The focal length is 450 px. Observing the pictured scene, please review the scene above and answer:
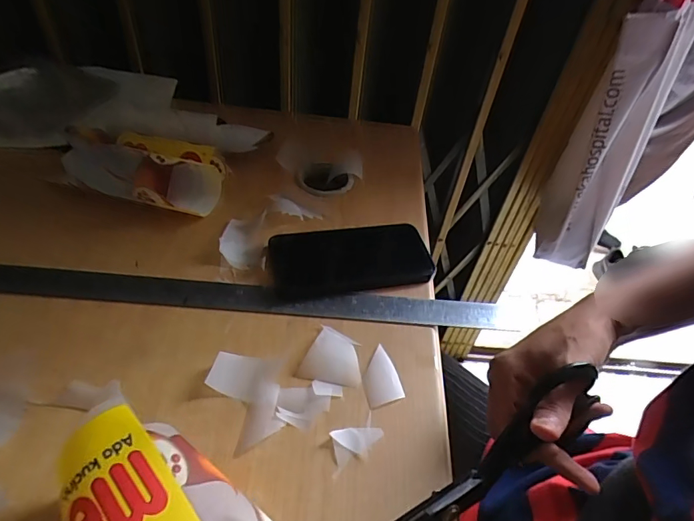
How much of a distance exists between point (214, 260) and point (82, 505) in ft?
0.751

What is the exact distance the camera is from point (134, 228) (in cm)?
43.8

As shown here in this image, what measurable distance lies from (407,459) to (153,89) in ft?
1.834

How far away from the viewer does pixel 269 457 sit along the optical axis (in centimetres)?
30.9

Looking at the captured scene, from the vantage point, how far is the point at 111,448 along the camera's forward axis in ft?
0.835

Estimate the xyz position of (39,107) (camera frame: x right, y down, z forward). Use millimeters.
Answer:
(-382, -190, 555)

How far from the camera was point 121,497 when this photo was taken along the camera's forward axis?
0.239 metres

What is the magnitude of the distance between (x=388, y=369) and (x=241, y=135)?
316 mm

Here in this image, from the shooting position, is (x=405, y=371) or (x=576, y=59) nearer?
(x=405, y=371)

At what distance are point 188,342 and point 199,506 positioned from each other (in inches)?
5.65

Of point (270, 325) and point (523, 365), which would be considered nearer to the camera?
point (523, 365)

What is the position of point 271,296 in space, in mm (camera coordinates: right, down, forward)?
(-67, 32, 399)

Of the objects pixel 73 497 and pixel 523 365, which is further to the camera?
pixel 523 365

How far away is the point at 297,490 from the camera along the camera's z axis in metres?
0.297

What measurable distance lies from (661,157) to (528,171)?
3.038 ft

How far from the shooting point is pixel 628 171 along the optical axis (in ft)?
2.212

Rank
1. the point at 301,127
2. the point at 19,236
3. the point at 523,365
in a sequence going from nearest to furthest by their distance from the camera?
the point at 523,365, the point at 19,236, the point at 301,127

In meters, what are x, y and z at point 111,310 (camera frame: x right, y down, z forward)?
(-0.199, 0.042, 0.378)

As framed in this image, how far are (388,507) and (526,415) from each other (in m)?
0.107

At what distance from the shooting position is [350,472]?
0.305m

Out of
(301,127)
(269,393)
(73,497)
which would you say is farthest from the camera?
(301,127)

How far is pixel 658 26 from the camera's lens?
53.1 centimetres

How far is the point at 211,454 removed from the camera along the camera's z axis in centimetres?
30.5
